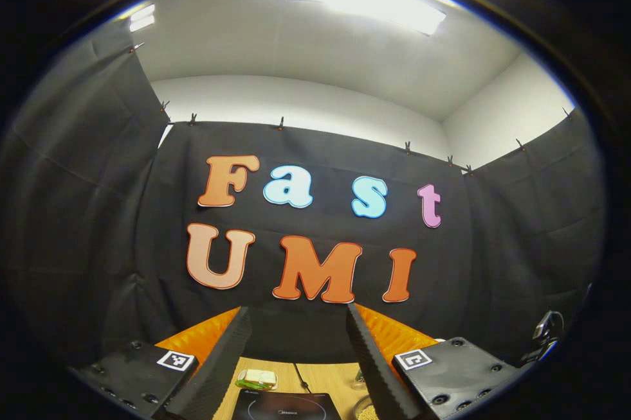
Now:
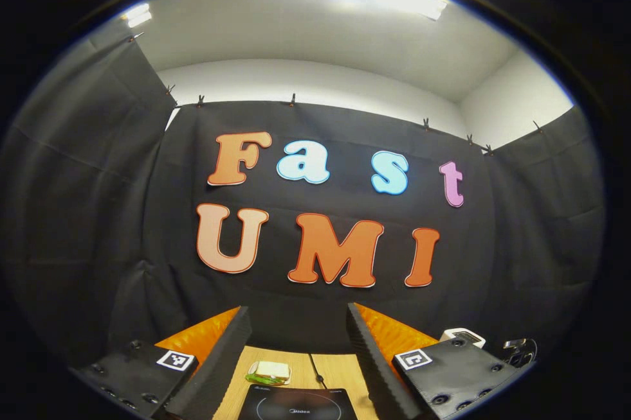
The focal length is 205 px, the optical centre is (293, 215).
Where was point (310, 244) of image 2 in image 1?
[294, 264]
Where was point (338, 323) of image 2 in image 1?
[319, 335]
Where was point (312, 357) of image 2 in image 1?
[296, 366]
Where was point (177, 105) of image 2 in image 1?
[170, 122]
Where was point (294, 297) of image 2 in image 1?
[278, 312]
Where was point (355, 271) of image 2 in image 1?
[335, 289]
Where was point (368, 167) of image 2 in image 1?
[349, 192]
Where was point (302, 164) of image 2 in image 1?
[287, 189]
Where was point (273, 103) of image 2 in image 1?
[262, 126]
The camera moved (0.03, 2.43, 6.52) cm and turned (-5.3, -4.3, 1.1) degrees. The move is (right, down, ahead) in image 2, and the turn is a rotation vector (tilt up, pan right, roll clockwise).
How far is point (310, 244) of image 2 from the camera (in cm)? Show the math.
Match in image 1: (294, 264)
Lens distortion: too large to triangulate
Estimated depth ≈ 75.8 cm
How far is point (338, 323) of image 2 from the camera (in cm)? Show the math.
Match in image 1: (319, 335)
Lens distortion: too large to triangulate
Estimated depth ≈ 72.0 cm
